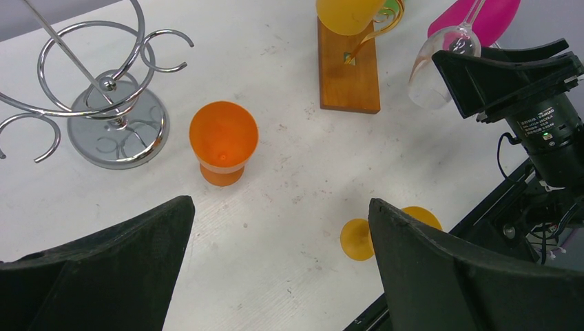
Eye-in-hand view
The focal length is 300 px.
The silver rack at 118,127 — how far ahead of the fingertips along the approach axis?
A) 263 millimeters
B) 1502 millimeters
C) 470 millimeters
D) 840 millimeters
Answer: A
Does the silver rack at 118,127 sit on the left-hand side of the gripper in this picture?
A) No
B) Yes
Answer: B
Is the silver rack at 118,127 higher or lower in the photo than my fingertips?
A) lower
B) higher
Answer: B
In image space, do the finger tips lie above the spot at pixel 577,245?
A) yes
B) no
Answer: A
